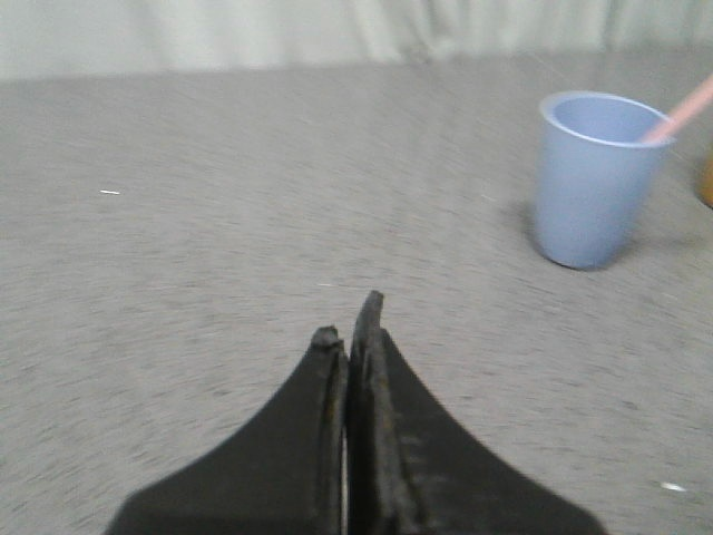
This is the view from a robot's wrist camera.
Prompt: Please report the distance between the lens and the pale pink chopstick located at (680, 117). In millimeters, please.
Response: around 326 millimeters

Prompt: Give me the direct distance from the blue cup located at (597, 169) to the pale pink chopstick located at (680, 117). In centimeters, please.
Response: around 5.3 centimeters

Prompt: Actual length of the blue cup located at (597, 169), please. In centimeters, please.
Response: around 12.0 centimeters

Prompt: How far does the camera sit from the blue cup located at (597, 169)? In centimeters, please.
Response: around 33.9 centimeters

